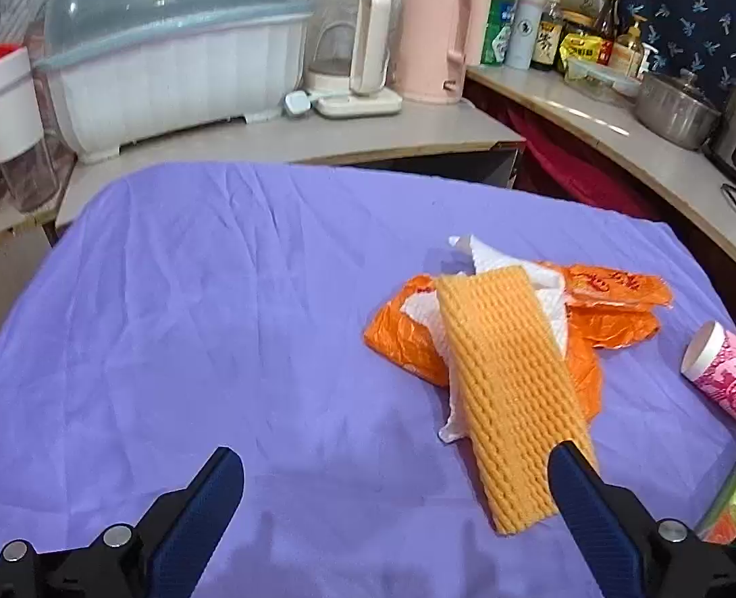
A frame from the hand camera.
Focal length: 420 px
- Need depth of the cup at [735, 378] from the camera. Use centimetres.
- Close to 21.0 centimetres.
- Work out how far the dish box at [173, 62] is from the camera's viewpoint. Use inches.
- About 17.2 inches from the camera.
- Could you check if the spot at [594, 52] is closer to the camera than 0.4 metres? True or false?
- false
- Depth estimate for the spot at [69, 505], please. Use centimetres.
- Maybe 16.1 centimetres.
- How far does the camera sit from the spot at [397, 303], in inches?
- I'd estimate 10.0 inches.
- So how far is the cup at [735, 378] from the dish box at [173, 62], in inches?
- Looks like 26.6 inches.
